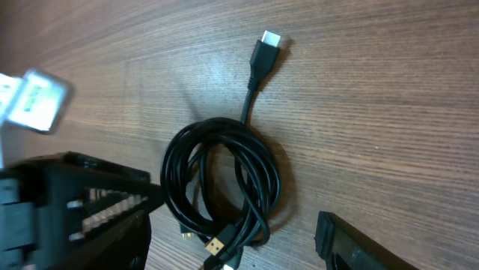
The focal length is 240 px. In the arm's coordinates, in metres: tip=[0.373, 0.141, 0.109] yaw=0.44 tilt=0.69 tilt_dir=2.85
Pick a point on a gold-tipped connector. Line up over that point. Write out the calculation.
Gold-tipped connector: pixel (217, 245)
Where the gripper would land: (314, 179)
Error right in the image ≈ -0.068 m
Error up in the image ≈ -0.056 m
Image right, in the arm's axes = (cos(yaw), sin(yaw)) = (cos(0.44), sin(0.44)) = (0.905, 0.426)
Image up, in the arm's axes = (-sin(yaw), cos(yaw)) = (-0.426, 0.905)
Move = error right × image right + error up × image up = -0.068 × (0.905, 0.426) + (-0.056) × (-0.426, 0.905) = (-0.038, -0.080) m
New position = tip + move = (0.373, 0.141) + (-0.038, -0.080) = (0.335, 0.061) m
Distance to move = √((-0.038)² + (-0.080)²) = 0.089 m
Lined up already (within 0.02 m)? 0.089 ≥ 0.02, so no
